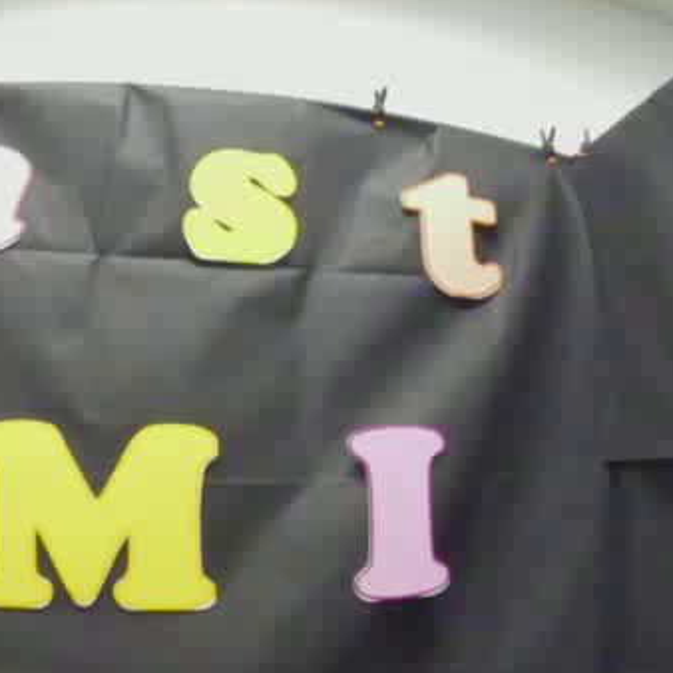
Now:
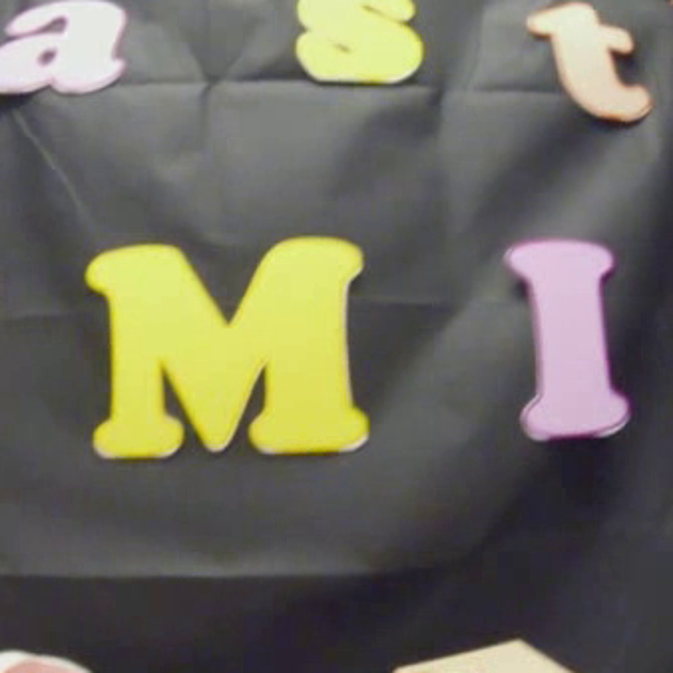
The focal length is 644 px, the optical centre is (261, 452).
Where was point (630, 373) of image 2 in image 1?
[454, 541]
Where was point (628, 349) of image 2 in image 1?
[454, 519]
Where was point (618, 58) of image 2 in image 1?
[480, 232]
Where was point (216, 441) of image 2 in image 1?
[83, 598]
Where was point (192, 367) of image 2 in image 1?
[63, 534]
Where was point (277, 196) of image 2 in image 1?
[149, 377]
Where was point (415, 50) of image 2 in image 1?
[290, 230]
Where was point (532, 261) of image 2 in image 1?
[370, 446]
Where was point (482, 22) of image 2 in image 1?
[360, 194]
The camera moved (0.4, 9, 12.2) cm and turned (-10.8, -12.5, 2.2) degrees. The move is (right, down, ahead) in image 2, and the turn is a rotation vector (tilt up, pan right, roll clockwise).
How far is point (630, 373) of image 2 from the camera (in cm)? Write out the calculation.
In image 1: (454, 541)
Lens distortion: too large to triangulate
Estimated depth ≈ 81.2 cm
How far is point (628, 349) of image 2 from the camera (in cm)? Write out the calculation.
In image 1: (454, 519)
Lens distortion: too large to triangulate
Estimated depth ≈ 80.7 cm
